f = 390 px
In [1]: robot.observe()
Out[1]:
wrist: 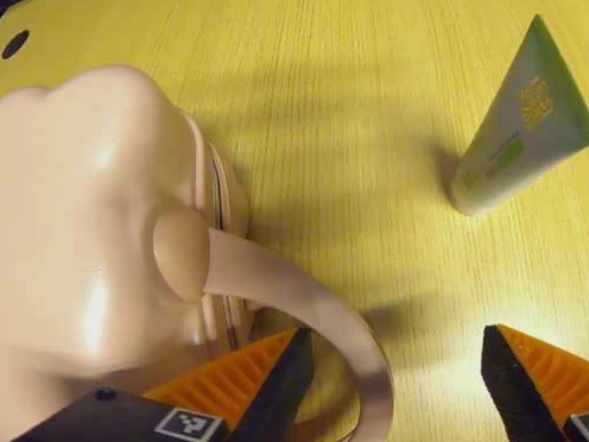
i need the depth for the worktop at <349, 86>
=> 0.260 m
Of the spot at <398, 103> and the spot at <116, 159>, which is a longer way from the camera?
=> the spot at <398, 103>
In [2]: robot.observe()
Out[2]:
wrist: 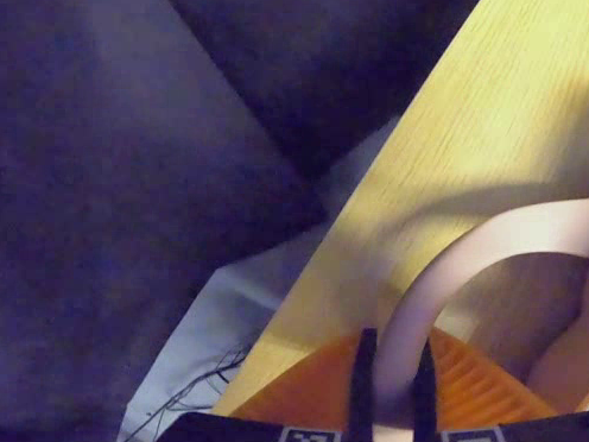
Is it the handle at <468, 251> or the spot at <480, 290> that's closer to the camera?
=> the handle at <468, 251>
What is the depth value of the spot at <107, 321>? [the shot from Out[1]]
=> 0.111 m
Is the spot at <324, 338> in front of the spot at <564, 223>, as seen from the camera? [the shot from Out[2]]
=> no
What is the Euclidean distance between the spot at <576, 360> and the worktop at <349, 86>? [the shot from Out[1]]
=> 0.243 m
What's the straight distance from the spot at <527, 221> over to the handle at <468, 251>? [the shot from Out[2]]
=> 0.024 m
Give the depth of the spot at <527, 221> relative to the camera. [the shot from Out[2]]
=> 0.109 m
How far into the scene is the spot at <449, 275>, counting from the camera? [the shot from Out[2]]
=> 0.114 m
